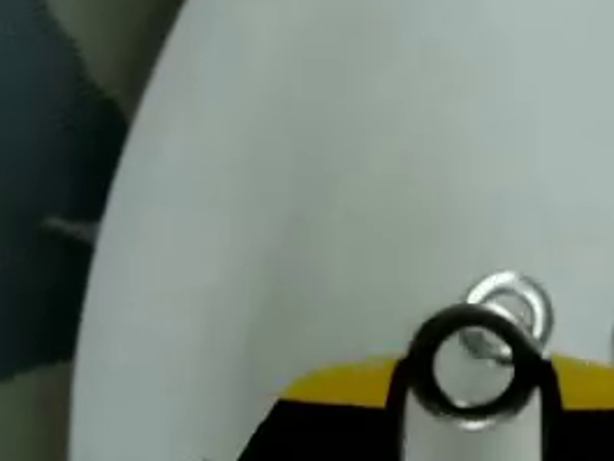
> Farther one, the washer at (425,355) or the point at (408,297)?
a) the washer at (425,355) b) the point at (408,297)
b) the point at (408,297)
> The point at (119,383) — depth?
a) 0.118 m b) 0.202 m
b) 0.202 m
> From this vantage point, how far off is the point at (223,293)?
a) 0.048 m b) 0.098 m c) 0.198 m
c) 0.198 m
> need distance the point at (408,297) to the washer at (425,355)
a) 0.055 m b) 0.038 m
a) 0.055 m
